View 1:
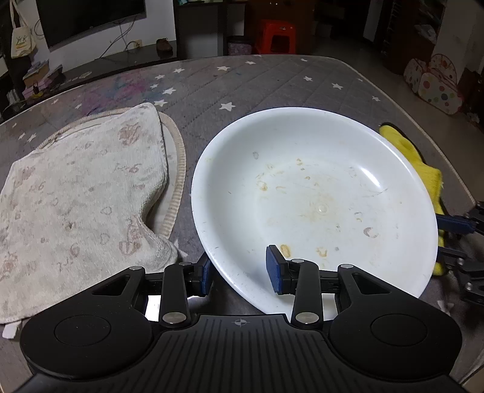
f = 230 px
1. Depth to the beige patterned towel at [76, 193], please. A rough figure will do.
~21 centimetres
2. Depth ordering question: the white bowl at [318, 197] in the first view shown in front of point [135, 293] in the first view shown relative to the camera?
No
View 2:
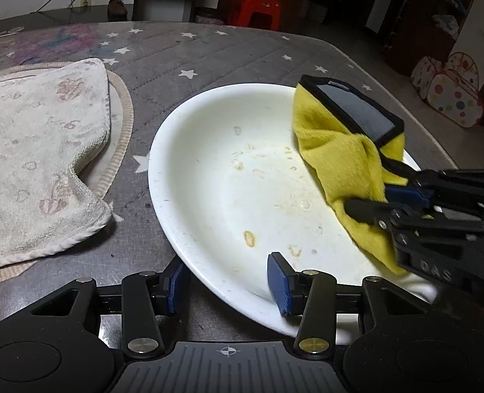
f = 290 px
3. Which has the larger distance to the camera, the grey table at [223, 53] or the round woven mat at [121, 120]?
The grey table
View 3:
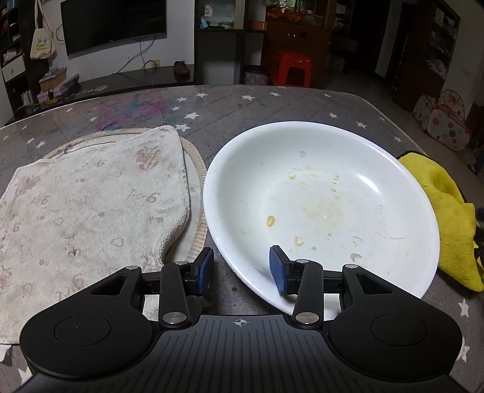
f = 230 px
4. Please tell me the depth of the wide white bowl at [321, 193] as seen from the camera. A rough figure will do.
~22 centimetres
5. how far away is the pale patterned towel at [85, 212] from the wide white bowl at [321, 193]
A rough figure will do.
~25 centimetres
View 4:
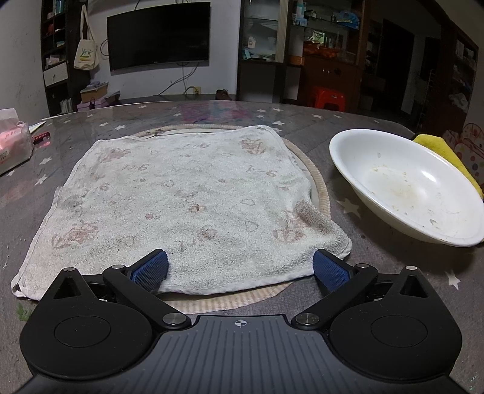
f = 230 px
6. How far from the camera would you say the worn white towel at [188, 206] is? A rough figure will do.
~20 centimetres
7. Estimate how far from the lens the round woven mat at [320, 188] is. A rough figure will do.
~23 centimetres
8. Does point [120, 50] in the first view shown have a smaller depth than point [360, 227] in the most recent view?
No
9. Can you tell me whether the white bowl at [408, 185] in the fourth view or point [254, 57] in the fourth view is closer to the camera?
The white bowl at [408, 185] in the fourth view
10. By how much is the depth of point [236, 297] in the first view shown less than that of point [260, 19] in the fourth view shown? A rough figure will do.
132 centimetres
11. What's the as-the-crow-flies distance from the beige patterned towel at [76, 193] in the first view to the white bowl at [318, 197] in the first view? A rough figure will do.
~26 centimetres
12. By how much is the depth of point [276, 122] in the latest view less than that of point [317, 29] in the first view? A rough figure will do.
254 centimetres
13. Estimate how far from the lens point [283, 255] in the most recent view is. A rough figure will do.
~16 centimetres
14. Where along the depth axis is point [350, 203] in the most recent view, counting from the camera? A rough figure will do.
~21 centimetres
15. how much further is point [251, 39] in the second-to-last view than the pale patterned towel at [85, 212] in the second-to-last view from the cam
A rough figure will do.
~150 centimetres
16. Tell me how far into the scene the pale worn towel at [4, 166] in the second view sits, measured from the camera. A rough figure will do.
~18 centimetres
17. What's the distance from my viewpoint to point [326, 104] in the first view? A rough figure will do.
~32 centimetres
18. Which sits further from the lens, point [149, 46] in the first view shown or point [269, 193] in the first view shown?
Point [149, 46] in the first view shown
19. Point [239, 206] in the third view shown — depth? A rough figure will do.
~19 centimetres
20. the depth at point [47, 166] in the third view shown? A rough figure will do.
~24 centimetres
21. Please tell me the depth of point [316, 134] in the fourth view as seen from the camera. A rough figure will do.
~36 centimetres
